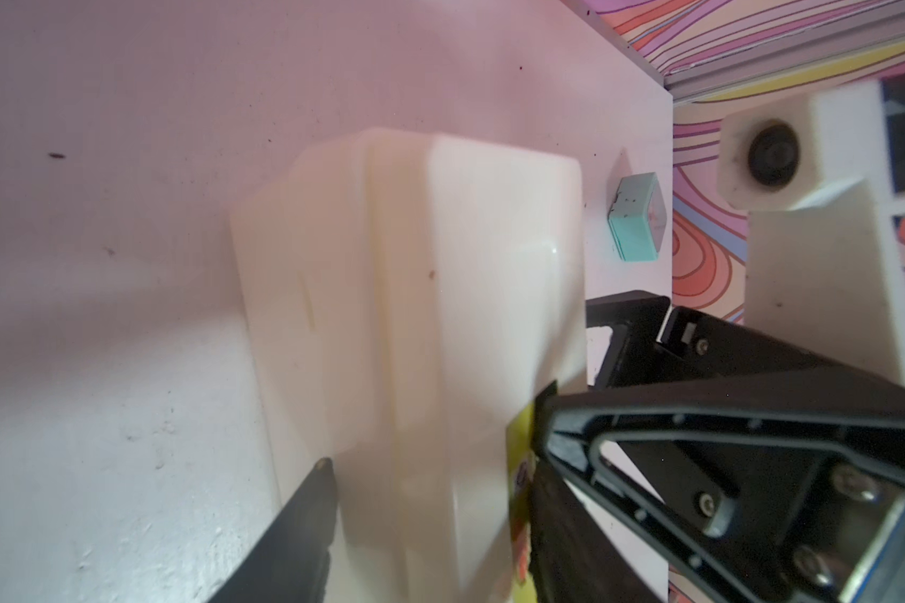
Depth-wise, along the approach, the small teal case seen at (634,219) lies in front of the fingers by 0.25 m.
In the left-right direction, the small teal case is displaced from the claw by 0.19 m to the right.
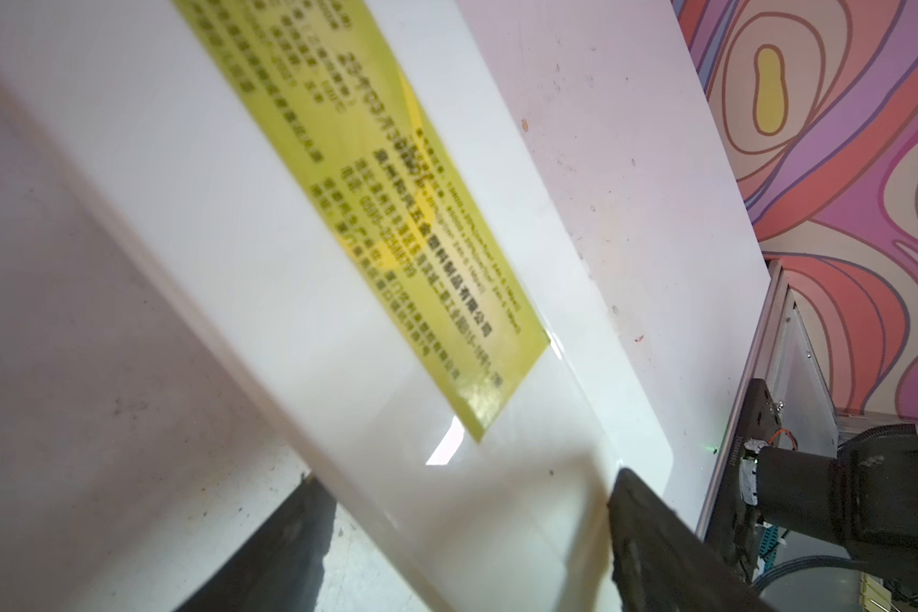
In the left-right direction, the dispenser seen at (260,202) is displaced from the claw by 0.03 m to the left.
